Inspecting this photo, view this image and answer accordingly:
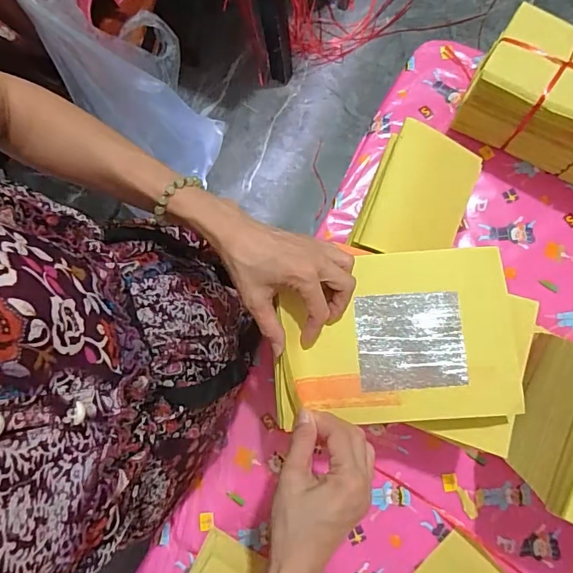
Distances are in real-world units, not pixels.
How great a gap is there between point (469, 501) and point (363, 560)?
15.0cm

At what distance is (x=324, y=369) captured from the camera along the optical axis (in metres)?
0.44

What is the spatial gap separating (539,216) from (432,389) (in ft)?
1.12

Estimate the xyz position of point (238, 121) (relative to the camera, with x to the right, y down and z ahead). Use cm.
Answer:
(-15.8, -56.6, 144.5)

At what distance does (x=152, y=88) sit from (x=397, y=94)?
1.656 ft

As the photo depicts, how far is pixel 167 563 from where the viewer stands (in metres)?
0.59

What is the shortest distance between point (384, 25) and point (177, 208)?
139.4cm

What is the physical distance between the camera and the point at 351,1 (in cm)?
141.8

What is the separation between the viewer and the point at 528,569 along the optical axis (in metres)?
0.56

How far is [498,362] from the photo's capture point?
0.43 m

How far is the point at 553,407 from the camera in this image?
46.3cm

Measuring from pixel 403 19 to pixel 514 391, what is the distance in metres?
1.43

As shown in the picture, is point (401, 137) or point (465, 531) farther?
point (465, 531)

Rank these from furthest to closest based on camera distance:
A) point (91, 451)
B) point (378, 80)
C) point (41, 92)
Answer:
point (378, 80) → point (41, 92) → point (91, 451)

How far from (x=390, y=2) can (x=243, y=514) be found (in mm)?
1574

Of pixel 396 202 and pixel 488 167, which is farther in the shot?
pixel 488 167

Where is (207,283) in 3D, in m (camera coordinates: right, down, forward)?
(-0.089, -0.007, 0.505)

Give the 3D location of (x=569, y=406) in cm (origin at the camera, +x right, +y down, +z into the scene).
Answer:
(28.3, 11.7, 44.4)

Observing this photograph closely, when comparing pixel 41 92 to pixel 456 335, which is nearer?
pixel 41 92

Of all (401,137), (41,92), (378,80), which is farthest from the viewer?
(378,80)

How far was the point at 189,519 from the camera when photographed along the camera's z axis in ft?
1.94

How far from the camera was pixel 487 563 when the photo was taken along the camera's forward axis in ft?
1.84

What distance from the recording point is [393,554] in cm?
57.4
